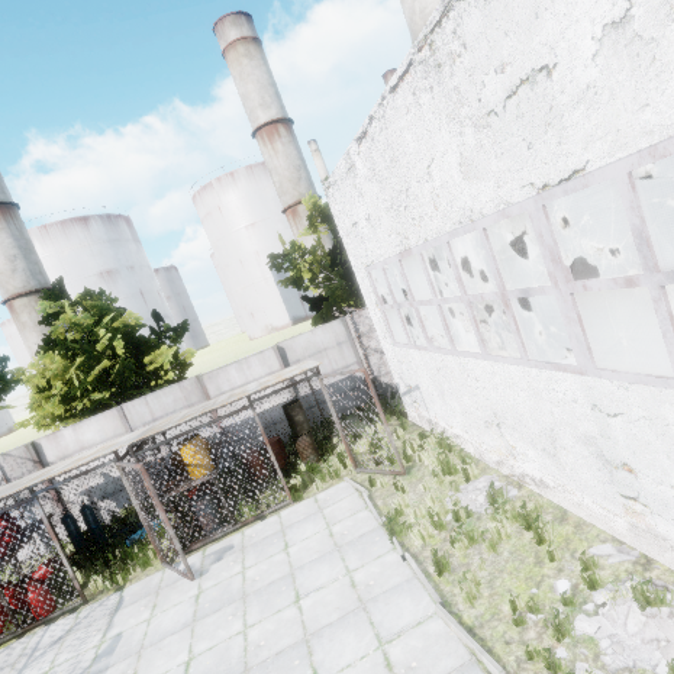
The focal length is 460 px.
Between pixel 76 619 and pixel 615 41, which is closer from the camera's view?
pixel 615 41

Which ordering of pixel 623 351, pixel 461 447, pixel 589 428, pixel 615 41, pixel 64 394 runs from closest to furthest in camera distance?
1. pixel 615 41
2. pixel 589 428
3. pixel 461 447
4. pixel 623 351
5. pixel 64 394

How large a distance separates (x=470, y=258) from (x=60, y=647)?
1476 cm

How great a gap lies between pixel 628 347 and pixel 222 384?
1330 cm

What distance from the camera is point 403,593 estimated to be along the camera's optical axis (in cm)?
747

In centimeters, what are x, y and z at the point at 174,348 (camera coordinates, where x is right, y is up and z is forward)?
(-603, -42, 1780)

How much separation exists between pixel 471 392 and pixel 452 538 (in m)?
2.96

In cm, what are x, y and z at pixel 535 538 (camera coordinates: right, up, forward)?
(318, -319, 723)

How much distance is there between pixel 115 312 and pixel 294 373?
10.4m

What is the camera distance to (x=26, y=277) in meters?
57.4

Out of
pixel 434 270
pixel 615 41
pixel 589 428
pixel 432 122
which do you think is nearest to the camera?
pixel 615 41

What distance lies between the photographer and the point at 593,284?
5353mm

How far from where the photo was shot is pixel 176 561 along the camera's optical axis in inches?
470

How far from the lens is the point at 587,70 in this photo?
4328 millimetres

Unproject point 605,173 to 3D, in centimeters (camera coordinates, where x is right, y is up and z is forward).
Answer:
(278, 170, 462)

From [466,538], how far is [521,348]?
3.43 m

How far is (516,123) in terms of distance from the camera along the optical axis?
5500 millimetres

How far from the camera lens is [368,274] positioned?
44.4ft

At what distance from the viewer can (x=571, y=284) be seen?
5702 mm

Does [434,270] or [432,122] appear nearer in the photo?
[432,122]

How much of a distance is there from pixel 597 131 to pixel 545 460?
5.52 meters

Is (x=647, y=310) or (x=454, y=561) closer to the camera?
(x=454, y=561)

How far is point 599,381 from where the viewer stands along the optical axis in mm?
5852
